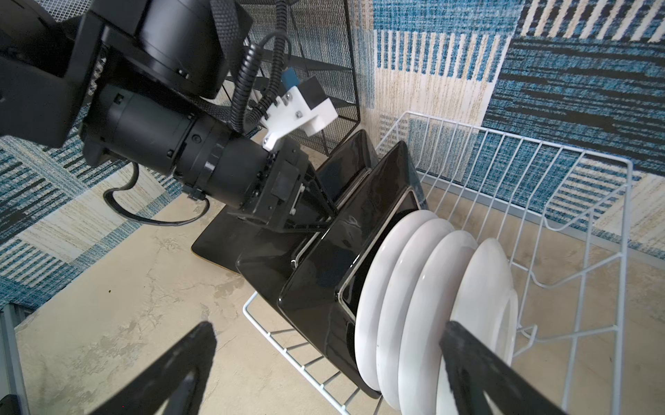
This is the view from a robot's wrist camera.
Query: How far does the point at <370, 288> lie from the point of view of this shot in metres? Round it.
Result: 0.22 m
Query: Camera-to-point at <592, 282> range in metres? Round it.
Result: 0.35 m
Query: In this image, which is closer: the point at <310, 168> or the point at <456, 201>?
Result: The point at <310, 168>
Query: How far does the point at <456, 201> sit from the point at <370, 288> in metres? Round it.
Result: 0.35 m
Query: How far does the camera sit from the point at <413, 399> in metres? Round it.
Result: 0.19 m
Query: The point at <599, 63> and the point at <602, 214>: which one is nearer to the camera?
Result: The point at <599, 63>
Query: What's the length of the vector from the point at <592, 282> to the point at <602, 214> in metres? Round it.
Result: 0.11 m
